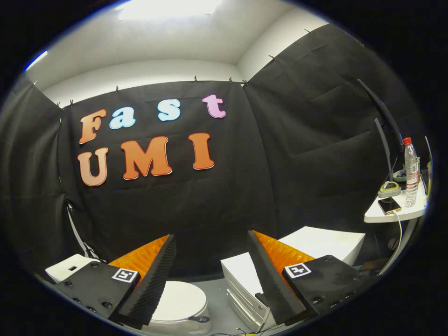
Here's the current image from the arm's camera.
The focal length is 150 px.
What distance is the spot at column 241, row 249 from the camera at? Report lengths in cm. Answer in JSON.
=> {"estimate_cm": 121.0}
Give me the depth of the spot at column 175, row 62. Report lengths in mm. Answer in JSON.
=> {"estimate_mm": 1697}
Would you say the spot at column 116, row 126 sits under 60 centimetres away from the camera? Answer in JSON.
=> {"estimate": false}
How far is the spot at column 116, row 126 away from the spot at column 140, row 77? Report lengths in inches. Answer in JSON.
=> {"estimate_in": 41.3}
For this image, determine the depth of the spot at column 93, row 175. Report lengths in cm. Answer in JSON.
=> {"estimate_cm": 94.8}
